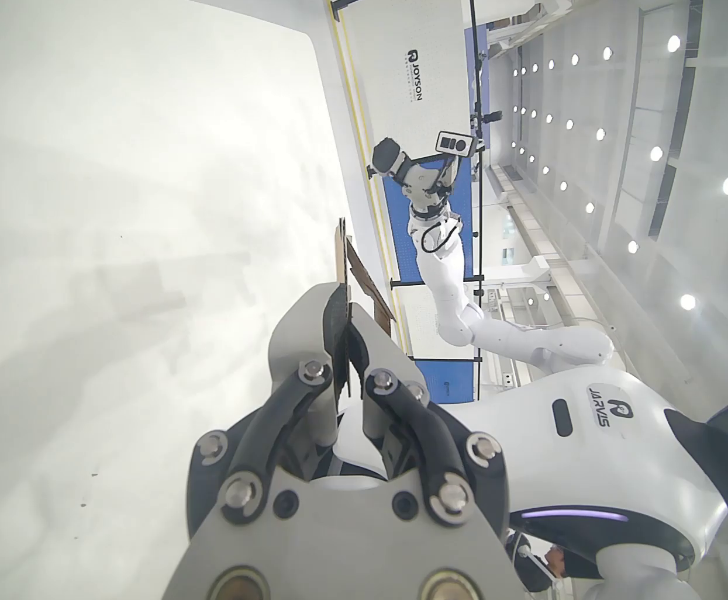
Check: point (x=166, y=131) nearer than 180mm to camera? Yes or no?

No.

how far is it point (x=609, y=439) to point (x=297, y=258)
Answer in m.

0.559m.

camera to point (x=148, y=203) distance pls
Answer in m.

0.253m.

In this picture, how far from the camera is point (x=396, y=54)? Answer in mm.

2489mm.

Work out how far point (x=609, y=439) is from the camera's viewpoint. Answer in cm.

37.8cm.

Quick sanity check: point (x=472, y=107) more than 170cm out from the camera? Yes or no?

Yes.

